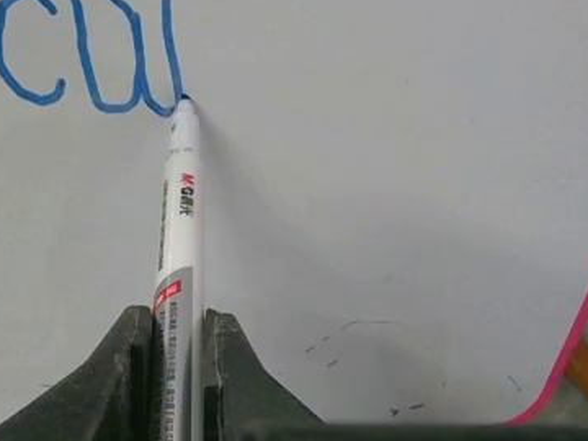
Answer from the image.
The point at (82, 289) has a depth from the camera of 0.231 m.
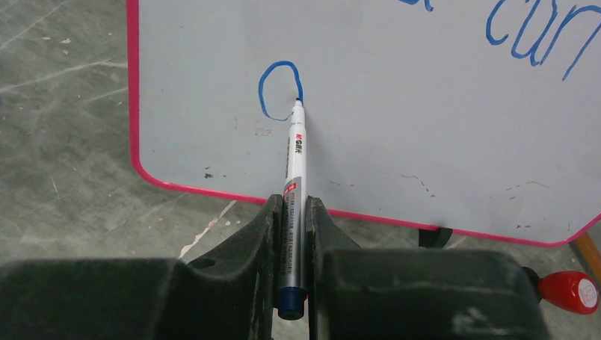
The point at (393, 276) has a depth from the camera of 0.033 m.
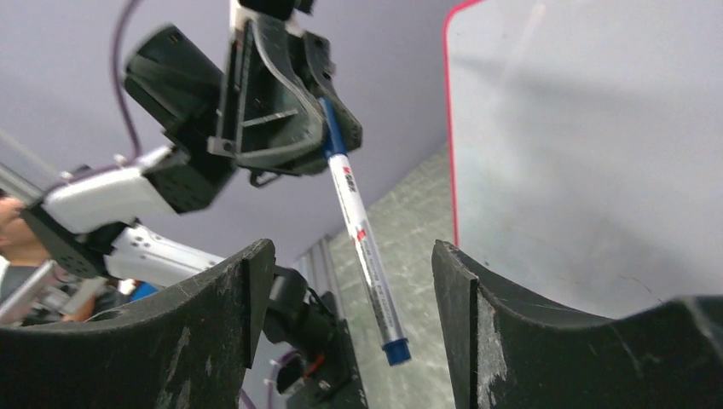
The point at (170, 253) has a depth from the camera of 0.477 m.
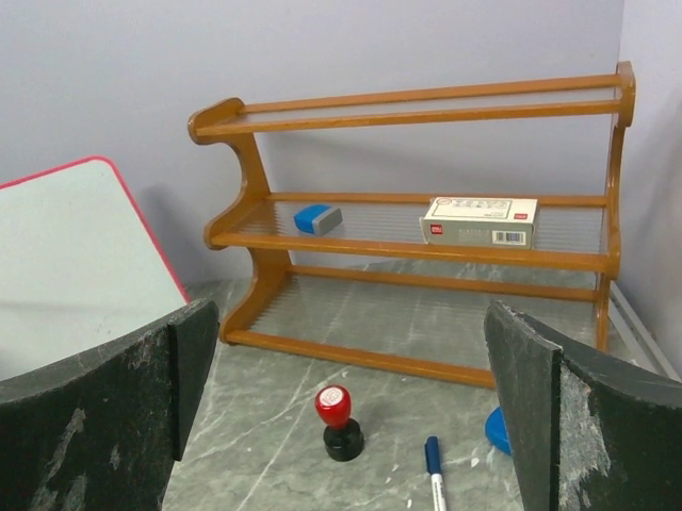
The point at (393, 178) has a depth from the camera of 0.716 m.
